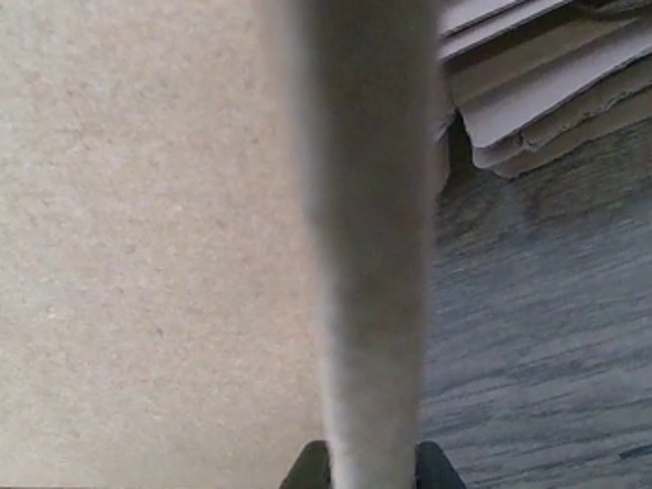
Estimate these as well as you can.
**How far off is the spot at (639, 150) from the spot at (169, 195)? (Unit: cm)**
About 19.3 cm apart.

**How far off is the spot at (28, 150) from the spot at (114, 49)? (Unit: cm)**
About 1.6 cm apart.

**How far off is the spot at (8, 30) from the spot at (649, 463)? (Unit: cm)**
About 18.0 cm apart.

